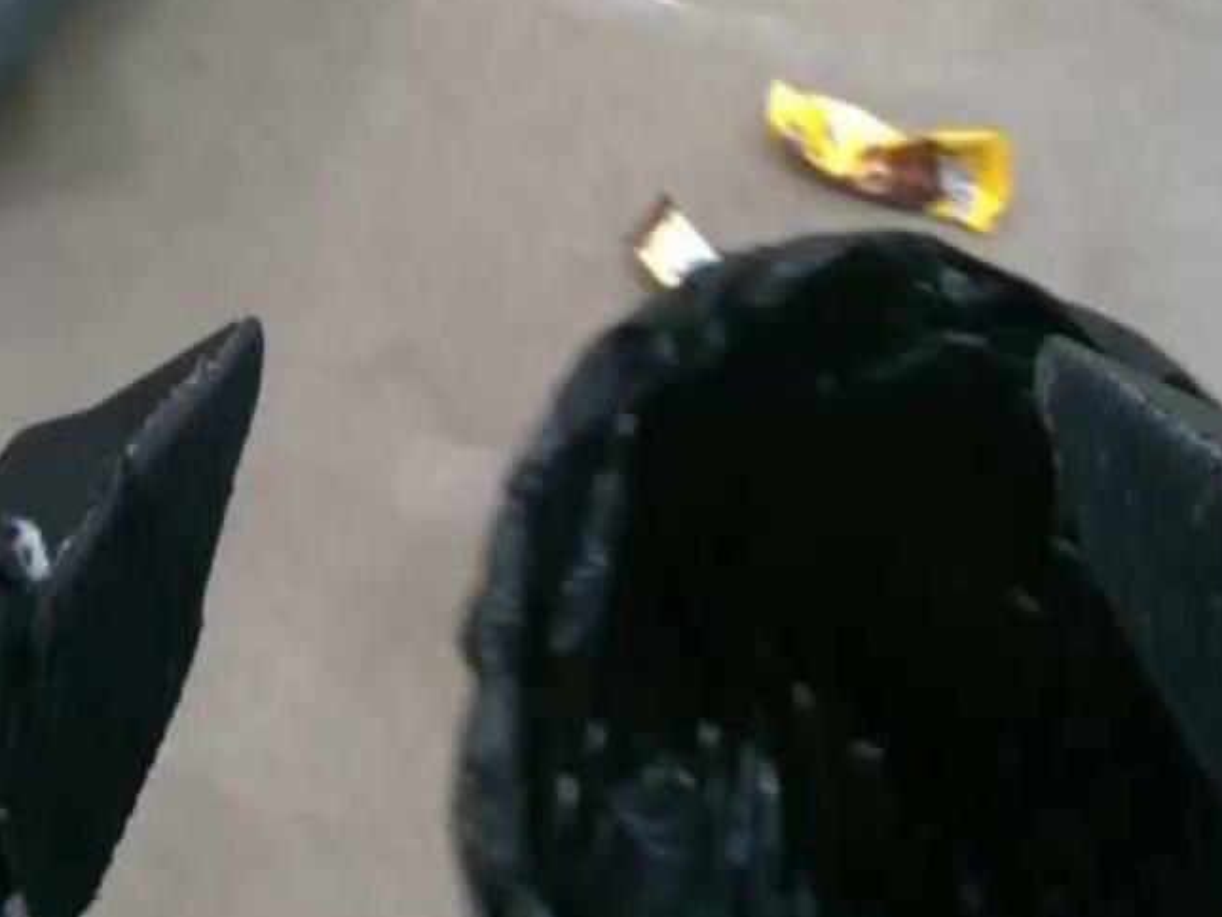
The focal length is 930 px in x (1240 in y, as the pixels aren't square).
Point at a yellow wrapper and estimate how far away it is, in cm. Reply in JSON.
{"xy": [892, 154], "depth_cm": 69.5}
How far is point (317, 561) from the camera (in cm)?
53.3
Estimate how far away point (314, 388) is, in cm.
59.2
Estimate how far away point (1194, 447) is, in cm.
9.0
